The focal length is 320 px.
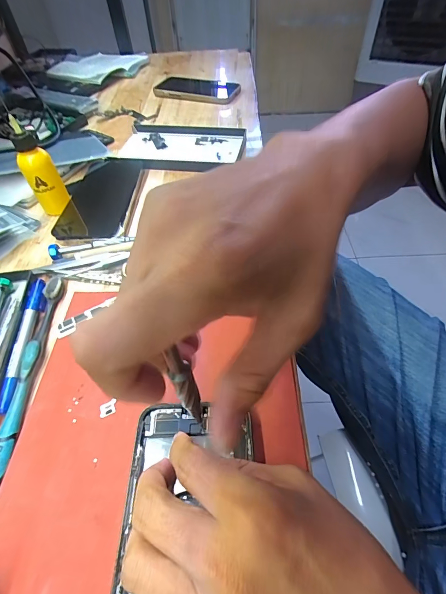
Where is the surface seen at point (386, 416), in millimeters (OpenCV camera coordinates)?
(201, 146, 391)

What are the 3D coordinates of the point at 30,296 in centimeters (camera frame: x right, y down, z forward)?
(-18.0, 0.0, 29.8)

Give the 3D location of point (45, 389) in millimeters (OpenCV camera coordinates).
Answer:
(-135, 70, 242)

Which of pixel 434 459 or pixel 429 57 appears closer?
pixel 434 459

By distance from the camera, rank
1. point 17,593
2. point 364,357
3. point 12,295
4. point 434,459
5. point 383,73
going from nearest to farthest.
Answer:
point 17,593, point 12,295, point 434,459, point 364,357, point 383,73

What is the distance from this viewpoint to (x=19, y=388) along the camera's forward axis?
24.1 centimetres

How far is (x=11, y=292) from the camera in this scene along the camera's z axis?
31.0cm

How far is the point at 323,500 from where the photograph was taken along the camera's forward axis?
0.504 feet

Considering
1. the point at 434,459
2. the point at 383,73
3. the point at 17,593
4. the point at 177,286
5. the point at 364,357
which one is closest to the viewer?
the point at 177,286

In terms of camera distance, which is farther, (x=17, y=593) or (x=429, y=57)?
(x=429, y=57)

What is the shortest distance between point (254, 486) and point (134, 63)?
792 millimetres

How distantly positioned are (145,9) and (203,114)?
123.5 cm

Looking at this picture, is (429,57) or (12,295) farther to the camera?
(429,57)

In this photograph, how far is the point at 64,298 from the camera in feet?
1.001

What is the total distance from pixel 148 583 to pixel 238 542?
4.4 cm

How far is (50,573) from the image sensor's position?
17.6cm

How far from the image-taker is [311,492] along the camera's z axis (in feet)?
0.516

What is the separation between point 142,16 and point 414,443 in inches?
69.68

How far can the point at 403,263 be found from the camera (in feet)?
4.038

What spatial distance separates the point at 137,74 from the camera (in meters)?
0.657

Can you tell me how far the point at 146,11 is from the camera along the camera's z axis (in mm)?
1356

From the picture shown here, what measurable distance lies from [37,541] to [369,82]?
1806mm
